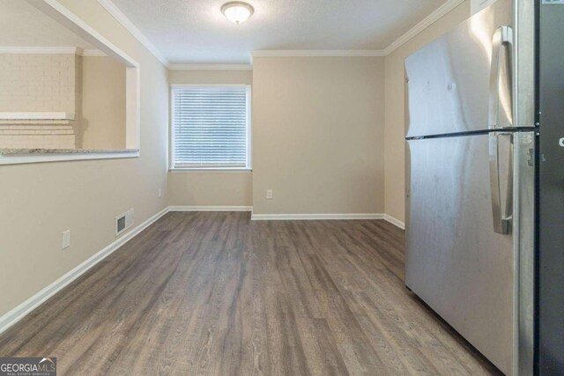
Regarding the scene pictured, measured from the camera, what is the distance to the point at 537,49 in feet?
4.04

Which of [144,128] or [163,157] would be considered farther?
[163,157]

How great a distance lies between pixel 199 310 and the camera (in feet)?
6.41

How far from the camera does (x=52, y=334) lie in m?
1.68

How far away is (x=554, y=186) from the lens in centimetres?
124

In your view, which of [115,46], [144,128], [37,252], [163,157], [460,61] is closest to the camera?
[460,61]

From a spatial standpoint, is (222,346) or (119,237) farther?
(119,237)

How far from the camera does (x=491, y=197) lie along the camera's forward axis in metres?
1.33

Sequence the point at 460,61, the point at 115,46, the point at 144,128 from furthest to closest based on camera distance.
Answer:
the point at 144,128, the point at 115,46, the point at 460,61

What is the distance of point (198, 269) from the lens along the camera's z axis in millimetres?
2666

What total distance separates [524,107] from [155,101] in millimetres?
4507

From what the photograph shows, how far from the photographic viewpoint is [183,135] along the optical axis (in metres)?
5.41

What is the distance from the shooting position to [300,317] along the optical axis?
1881 millimetres

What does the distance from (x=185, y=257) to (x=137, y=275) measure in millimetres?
521

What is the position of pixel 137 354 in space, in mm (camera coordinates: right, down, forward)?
(-721, 828, 1515)

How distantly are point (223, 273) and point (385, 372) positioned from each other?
60.0 inches

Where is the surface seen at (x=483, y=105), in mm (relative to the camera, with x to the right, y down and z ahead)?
(911, -375, 1378)

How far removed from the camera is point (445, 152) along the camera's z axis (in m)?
1.67

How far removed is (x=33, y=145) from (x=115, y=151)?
7.17 ft

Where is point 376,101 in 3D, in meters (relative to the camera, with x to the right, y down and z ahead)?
(1.46, -1.33, 4.69)

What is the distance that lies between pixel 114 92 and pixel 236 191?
2.42m

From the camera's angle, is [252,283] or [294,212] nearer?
[252,283]

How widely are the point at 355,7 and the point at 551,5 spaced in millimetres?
2314
